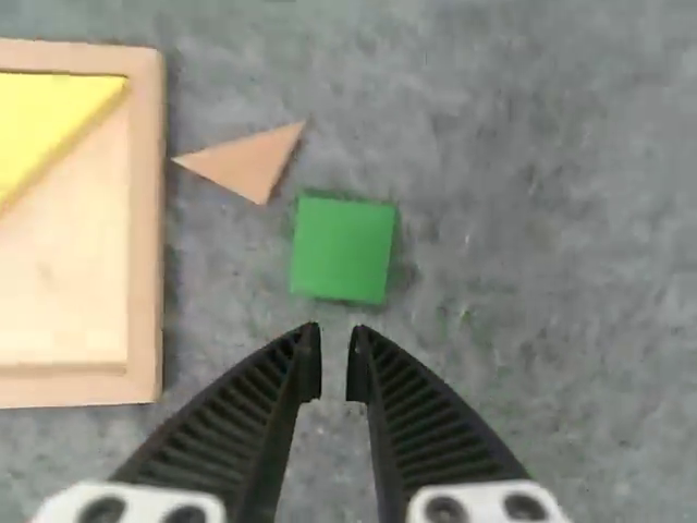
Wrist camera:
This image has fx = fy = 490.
- Relative to the camera, is the surface at (145, 78) farther off than the surface at (482, 96)?
(A) Yes (B) No
- (B) No
- Relative to the camera, is the tan triangle at pixel (245, 160) farther off than the surface at (391, 373)?
(A) No (B) Yes
- (B) Yes
- Between the green square at pixel (343, 247) and the tan triangle at pixel (245, 160), what's the distance?
(A) 5 cm (B) 9 cm
- (A) 5 cm
- I want to know how far the green square at pixel (343, 247) is from the camera.
(A) 35 cm (B) 18 cm
- (B) 18 cm
